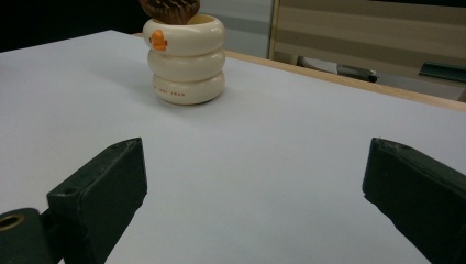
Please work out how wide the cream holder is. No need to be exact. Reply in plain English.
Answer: Approximately 10 cm.
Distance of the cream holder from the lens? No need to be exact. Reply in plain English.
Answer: Its depth is about 28 cm.
